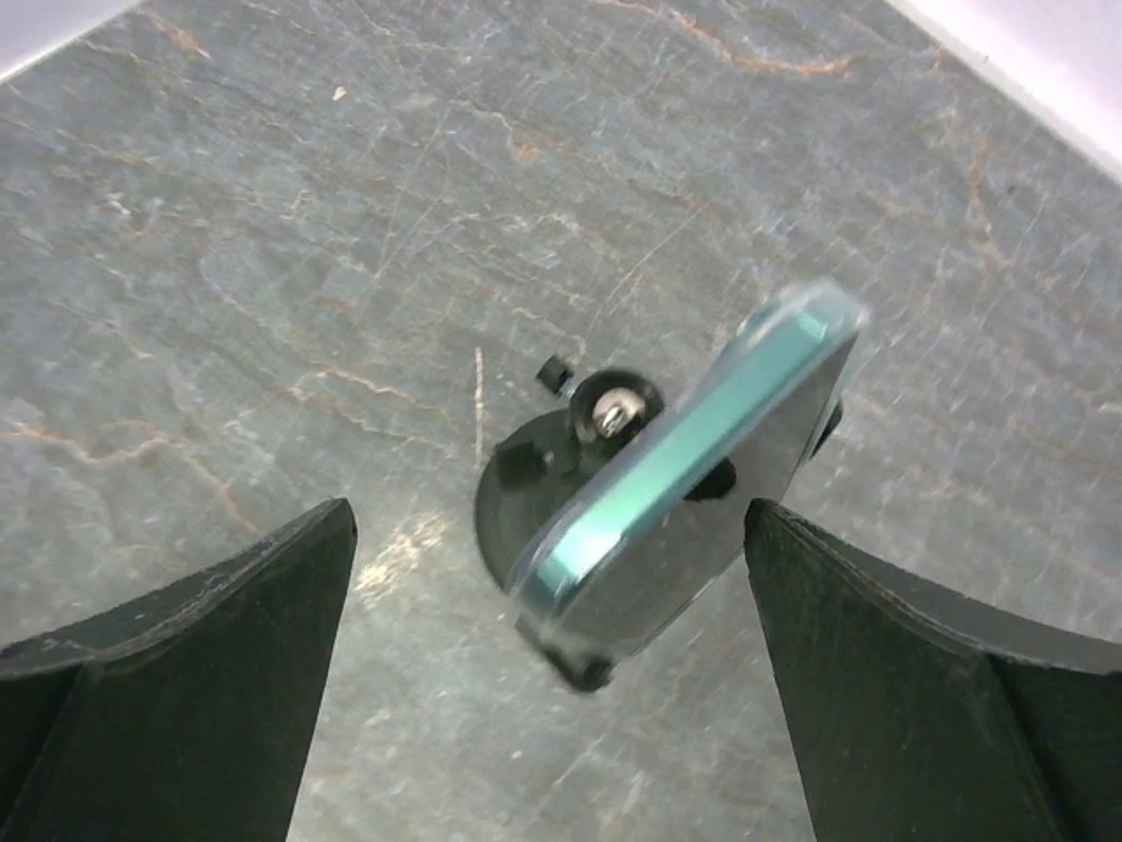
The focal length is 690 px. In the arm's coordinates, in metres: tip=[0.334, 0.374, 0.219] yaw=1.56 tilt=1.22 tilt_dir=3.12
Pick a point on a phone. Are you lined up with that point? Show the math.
Phone: at (784, 386)
Spot straight below the gripper: (548, 605)
Gap right in the picture ≈ 0.042 m
Gap up in the picture ≈ 0.015 m
Picture right, in the arm's axes = (cos(yaw), sin(yaw)) = (cos(1.56), sin(1.56)) = (0.011, 1.000)
Picture up, in the arm's axes = (-sin(yaw), cos(yaw)) = (-1.000, 0.011)
Move = gap right × picture right + gap up × picture up = 0.042 × (0.011, 1.000) + 0.015 × (-1.000, 0.011) = (-0.015, 0.042) m
Target = tip + move = (0.334, 0.374) + (-0.015, 0.042) = (0.319, 0.416) m
Distance to move = √((-0.015)² + 0.042²) = 0.045 m
Lined up (within 0.02 m)? 0.045 ≥ 0.02, so no
